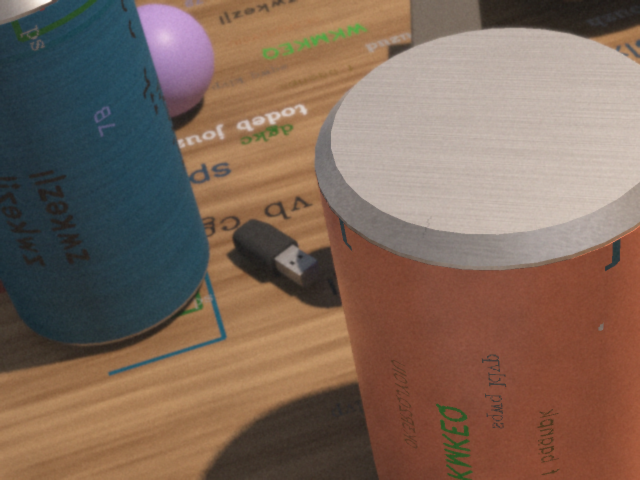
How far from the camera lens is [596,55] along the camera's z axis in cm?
22.9

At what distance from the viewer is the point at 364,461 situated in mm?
298

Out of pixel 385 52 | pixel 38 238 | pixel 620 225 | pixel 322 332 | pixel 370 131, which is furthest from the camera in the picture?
pixel 385 52

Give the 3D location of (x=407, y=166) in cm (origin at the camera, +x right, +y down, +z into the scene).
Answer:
(1.7, -1.4, 21.3)

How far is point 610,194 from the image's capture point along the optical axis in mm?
198

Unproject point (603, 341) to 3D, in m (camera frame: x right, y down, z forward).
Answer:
(0.055, 0.020, 0.213)

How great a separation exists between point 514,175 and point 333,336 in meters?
0.137

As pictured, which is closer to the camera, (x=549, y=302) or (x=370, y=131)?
(x=549, y=302)

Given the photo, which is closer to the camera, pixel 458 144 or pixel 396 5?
pixel 458 144

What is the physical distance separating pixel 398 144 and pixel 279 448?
11.9 centimetres

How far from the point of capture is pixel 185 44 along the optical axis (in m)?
0.403

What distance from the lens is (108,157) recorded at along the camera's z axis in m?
0.299

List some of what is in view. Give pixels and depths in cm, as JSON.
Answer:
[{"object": "plug", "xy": [275, 252], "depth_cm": 34.8}]

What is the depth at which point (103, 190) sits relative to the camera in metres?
0.304

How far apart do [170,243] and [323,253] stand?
5.4cm

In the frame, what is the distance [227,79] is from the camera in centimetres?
44.2

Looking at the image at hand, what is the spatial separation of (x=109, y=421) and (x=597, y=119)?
0.575 ft

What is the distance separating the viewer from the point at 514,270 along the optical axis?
196 mm
